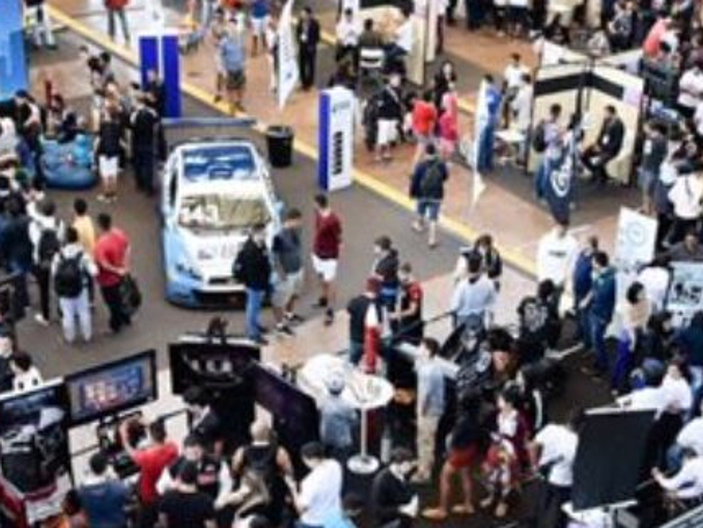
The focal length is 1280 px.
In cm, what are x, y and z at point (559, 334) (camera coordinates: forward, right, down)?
(1301, 212, 72)

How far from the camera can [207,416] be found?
10.7 metres

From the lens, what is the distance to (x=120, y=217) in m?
16.4

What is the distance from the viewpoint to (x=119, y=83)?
19884 mm

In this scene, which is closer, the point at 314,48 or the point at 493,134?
the point at 493,134

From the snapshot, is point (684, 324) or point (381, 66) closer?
point (684, 324)

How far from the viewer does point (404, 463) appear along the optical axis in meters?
11.7

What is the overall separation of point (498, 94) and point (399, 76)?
3.19 metres

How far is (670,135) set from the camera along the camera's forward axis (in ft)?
55.0

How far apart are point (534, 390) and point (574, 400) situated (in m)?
1.57

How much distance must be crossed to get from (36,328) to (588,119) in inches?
325

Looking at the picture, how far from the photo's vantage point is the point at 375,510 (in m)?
9.85

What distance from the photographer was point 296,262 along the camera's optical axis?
13895 mm

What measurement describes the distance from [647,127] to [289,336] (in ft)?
21.4

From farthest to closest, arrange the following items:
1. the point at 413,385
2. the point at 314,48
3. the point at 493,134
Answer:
the point at 314,48 > the point at 493,134 > the point at 413,385

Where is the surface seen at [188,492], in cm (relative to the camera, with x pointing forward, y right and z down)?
(945, -120, 167)

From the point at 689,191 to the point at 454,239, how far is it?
3042mm

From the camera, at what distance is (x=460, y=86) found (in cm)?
2145

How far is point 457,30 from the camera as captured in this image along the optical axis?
24.2 m

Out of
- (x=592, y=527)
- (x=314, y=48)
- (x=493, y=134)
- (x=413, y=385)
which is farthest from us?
(x=314, y=48)

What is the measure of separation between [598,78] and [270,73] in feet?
20.5

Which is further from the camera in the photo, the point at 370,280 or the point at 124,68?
the point at 124,68

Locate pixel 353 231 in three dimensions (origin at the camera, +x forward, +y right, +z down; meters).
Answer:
(16.20, 0.03, -0.42)
